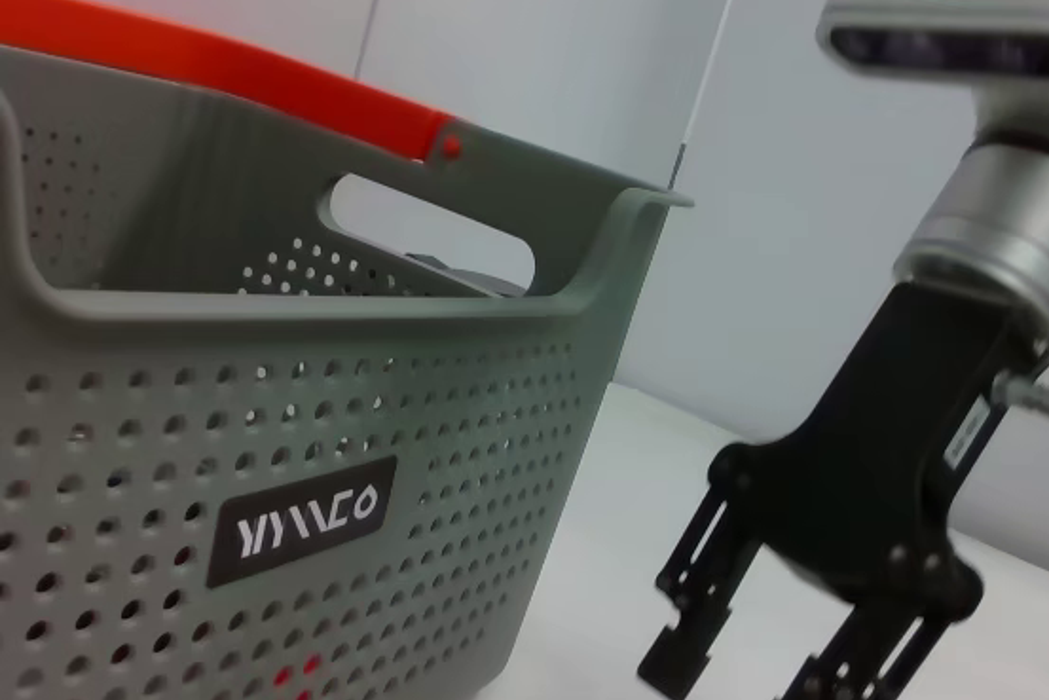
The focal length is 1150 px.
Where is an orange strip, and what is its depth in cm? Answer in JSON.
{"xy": [48, 23], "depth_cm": 44.9}
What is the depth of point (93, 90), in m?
0.47
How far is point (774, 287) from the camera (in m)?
0.92
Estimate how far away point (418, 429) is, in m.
0.30
